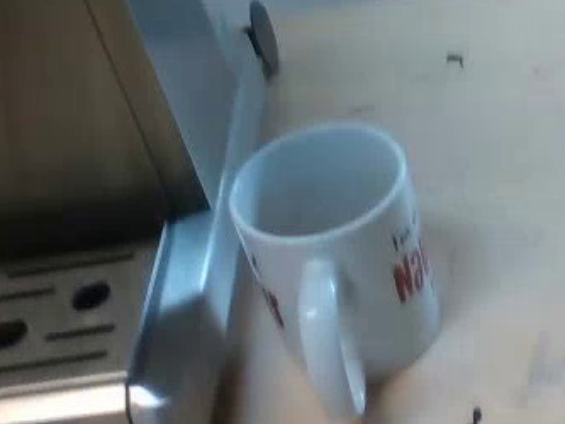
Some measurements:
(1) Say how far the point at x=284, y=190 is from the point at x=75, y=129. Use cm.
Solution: About 10.4 cm
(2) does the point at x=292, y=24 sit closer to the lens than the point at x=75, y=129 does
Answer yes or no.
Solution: No
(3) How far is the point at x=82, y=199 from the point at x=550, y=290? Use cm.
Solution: About 24.0 cm
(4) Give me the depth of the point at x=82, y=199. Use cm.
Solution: About 53.8 cm
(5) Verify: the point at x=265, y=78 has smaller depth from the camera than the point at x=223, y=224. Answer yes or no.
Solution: No
